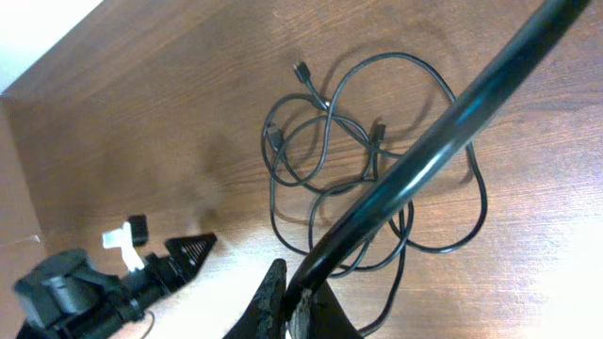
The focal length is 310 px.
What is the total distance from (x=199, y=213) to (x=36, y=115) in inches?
23.66

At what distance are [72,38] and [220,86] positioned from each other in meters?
0.441

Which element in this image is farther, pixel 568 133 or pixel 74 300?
pixel 74 300

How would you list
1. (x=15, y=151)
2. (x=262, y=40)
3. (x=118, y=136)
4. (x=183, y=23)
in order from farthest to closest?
(x=15, y=151)
(x=118, y=136)
(x=183, y=23)
(x=262, y=40)

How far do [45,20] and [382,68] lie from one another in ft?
2.186

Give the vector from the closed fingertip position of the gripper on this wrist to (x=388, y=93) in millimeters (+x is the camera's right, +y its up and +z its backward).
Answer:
(108, 125, -272)

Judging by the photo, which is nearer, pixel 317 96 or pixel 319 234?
pixel 317 96

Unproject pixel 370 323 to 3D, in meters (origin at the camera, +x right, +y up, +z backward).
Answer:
(0.100, -0.216, -0.423)

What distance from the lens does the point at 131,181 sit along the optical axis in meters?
0.637

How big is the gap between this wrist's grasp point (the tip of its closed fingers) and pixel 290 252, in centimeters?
38.7

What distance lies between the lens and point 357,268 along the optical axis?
415 millimetres

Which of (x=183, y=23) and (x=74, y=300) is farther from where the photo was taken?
(x=183, y=23)

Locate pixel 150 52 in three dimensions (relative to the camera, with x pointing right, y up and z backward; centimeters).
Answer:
(-27.1, 21.2, -55.4)

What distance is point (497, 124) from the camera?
1.048ft

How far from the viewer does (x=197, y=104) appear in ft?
1.696

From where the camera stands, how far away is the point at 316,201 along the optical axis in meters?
0.436

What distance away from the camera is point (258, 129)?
1.525 ft

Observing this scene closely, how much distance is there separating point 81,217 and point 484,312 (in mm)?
862

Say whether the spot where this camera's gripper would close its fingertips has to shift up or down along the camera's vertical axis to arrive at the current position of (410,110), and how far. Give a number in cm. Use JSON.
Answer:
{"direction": "up", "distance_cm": 10.3}

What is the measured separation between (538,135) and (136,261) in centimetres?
52.3

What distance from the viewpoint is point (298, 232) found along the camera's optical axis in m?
0.458

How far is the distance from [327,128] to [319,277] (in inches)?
13.32

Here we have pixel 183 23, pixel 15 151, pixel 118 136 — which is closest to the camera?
pixel 183 23

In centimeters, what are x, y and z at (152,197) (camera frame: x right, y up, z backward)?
(-29.4, -5.8, -61.2)

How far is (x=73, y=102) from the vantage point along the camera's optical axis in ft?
2.290

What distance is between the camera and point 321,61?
401 millimetres

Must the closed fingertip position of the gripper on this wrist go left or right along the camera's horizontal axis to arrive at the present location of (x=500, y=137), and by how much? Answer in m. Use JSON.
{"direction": "right", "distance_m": 0.213}
